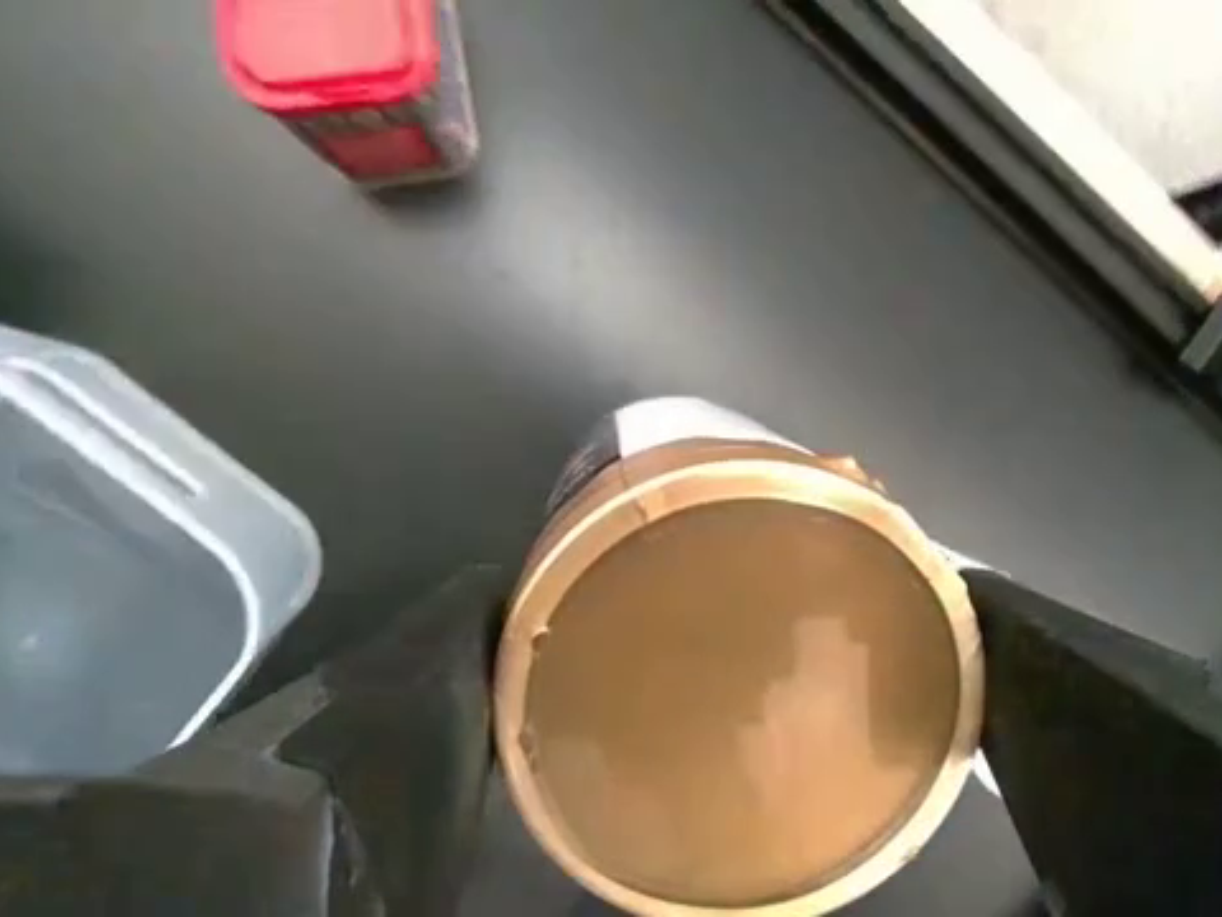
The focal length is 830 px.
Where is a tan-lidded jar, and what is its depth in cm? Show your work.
Position in the image: (742, 661)
Edge pixels: (516, 598), (965, 771)
Apparent span = √((965 - 516)² + (771 - 598)²) = 481 px
Actual span ≈ 5.5 cm
Distance = focal length · actual span / apparent span = 830 · 5.5 / 481 = 9.5 cm
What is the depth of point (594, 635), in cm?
9.0
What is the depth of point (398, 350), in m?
0.28
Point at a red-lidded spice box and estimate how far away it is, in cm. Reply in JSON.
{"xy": [342, 64], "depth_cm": 19.4}
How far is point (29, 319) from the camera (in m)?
0.27
